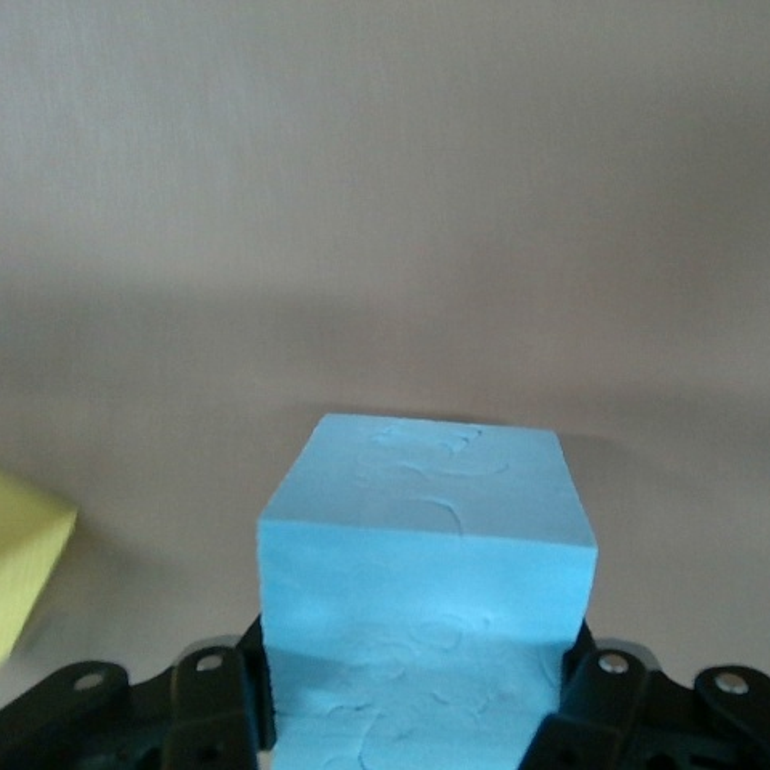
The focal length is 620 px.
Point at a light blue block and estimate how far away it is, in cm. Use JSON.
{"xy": [425, 549], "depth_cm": 11.1}
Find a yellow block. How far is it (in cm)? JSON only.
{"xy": [8, 528], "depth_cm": 18.1}
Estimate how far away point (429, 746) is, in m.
0.125
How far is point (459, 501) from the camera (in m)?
0.124
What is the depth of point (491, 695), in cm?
12.2
